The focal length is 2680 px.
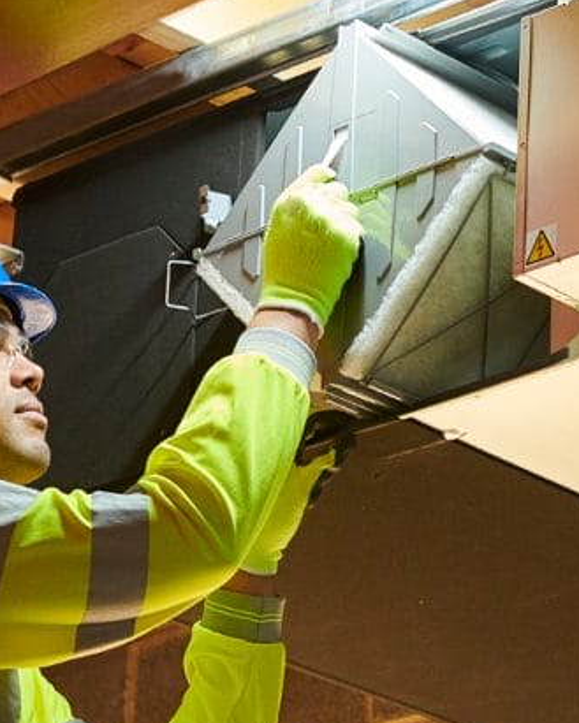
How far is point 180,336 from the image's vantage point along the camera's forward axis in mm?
3040

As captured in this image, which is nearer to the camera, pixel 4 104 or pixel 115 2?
pixel 115 2

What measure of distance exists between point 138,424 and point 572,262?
2.34 ft

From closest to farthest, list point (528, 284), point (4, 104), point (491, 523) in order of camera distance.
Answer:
point (528, 284)
point (491, 523)
point (4, 104)

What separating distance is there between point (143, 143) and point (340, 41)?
1.33ft

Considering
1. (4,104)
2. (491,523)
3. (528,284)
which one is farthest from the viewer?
(4,104)

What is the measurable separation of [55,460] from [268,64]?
52cm

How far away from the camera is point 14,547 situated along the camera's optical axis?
8.11ft

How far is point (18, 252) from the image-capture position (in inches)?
130

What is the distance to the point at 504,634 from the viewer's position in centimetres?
331

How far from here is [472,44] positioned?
2913mm

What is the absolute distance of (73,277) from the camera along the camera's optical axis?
322cm

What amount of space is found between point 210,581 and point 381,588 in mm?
674

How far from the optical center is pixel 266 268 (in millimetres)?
2749

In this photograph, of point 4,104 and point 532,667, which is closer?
point 532,667

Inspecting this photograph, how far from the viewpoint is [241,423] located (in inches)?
100

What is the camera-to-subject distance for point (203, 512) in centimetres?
249

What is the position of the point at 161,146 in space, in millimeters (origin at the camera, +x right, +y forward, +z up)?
(-153, 3205, 256)

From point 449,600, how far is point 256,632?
40cm

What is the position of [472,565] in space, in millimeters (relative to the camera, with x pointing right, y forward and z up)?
(212, 3112, -237)

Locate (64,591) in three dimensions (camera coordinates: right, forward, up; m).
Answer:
(-0.21, 2.47, -0.21)

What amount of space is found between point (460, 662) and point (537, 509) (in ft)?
1.60
